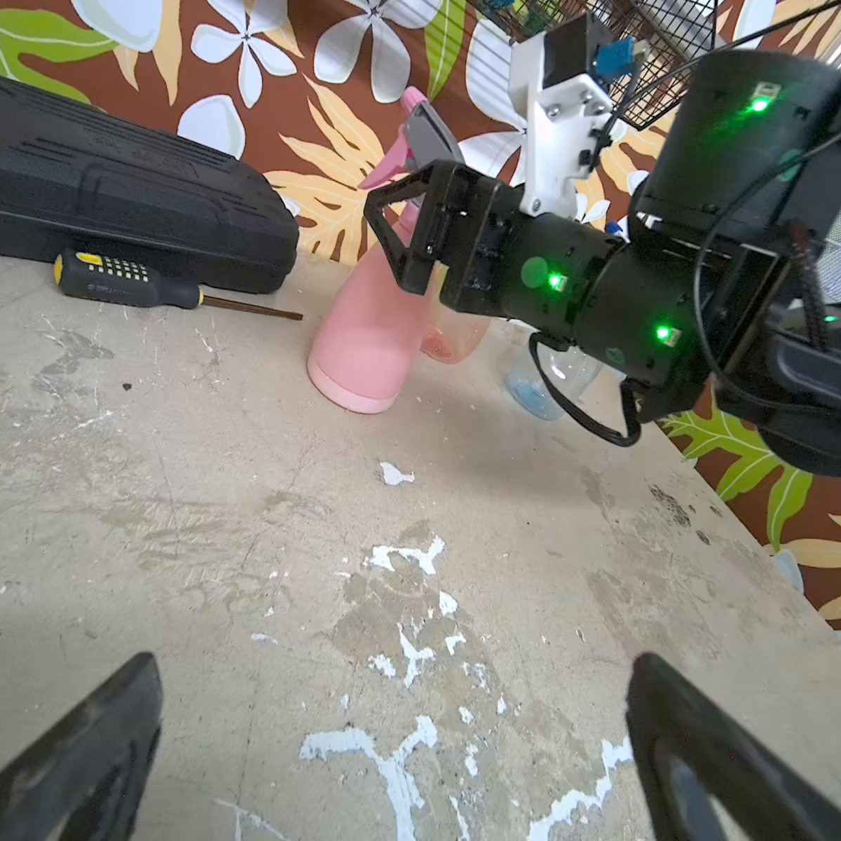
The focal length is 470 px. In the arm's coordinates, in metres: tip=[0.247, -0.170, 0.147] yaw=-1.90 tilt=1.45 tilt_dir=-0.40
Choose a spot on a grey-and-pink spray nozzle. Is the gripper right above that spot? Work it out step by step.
Grey-and-pink spray nozzle: at (424, 144)
Where the gripper would land: below the picture
Gap right in the picture ≈ -0.009 m
Gap up in the picture ≈ 0.284 m
Picture right, in the arm's axes = (cos(yaw), sin(yaw)) = (cos(-1.90), sin(-1.90)) = (-0.323, -0.946)
Picture up, in the arm's axes = (-sin(yaw), cos(yaw)) = (0.946, -0.323)
Move = gap right × picture right + gap up × picture up = -0.009 × (-0.323, -0.946) + 0.284 × (0.946, -0.323) = (0.272, -0.083) m
New position = tip + move = (0.247, -0.170) + (0.272, -0.083) = (0.519, -0.253) m
Distance to move = √(0.272² + (-0.083)²) = 0.284 m
Lined up (within 0.02 m)? 0.284 ≥ 0.02, so no
